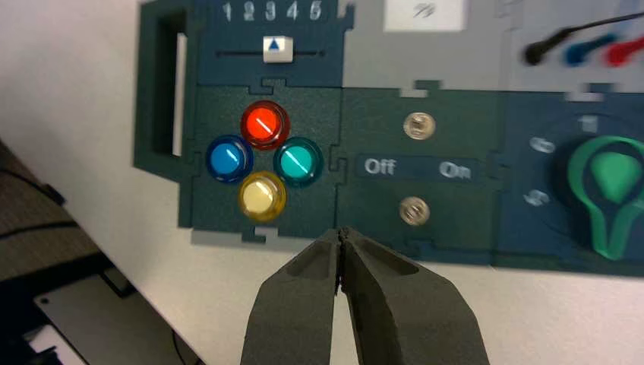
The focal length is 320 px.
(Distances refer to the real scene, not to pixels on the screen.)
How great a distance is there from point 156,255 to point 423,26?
31.0cm

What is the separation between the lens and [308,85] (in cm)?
21.4

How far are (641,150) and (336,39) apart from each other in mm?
182

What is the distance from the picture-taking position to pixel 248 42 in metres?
0.219

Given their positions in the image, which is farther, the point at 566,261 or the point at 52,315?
the point at 52,315

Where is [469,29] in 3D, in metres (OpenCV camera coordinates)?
(0.096, -0.098, 0.201)

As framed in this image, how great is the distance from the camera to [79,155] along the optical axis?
0.329m

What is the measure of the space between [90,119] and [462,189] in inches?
13.80

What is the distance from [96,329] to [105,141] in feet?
0.973

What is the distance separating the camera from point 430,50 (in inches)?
8.06

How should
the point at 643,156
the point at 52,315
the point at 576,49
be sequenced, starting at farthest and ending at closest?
1. the point at 52,315
2. the point at 576,49
3. the point at 643,156

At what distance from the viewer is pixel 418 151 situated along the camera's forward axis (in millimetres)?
206

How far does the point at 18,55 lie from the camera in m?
0.334

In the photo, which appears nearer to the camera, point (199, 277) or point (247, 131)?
point (247, 131)

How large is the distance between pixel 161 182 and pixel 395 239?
233mm

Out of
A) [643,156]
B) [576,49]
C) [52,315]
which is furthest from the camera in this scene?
[52,315]

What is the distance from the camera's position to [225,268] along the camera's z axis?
311 mm

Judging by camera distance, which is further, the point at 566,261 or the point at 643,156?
the point at 566,261

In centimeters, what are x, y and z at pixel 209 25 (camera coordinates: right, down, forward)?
(-7.5, -11.0, 22.2)

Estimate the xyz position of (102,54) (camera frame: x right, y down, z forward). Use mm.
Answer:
(-215, -130, 320)

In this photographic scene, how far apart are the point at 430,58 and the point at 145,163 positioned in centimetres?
20.7

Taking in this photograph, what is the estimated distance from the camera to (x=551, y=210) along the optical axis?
19.6cm

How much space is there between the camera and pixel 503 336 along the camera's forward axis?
0.264 metres
